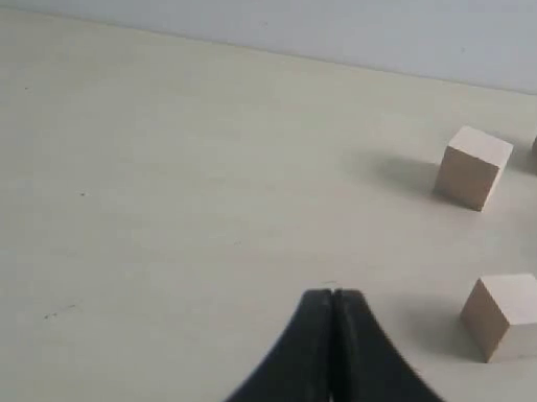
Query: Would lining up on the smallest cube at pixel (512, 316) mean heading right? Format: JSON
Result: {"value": true}
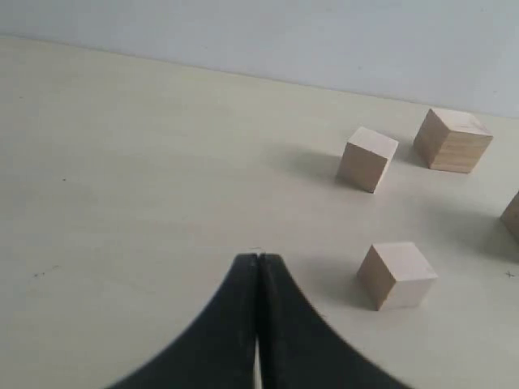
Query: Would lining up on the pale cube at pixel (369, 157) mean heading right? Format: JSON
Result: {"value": true}
